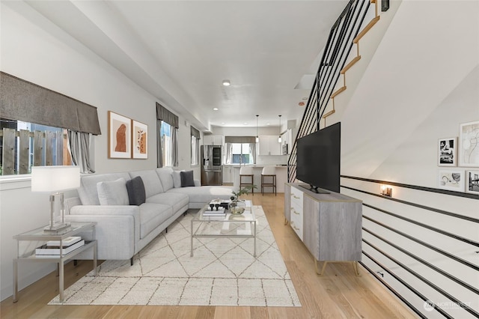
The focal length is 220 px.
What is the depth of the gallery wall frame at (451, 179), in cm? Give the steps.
Endpoints: (438, 180), (465, 180)
Physical span: about 35.7 cm
Apparent span = 465 - 438 = 27 px
Depth = focal length * physical span / apparent span = 220 * 35.7 / 27 = 290.9 cm
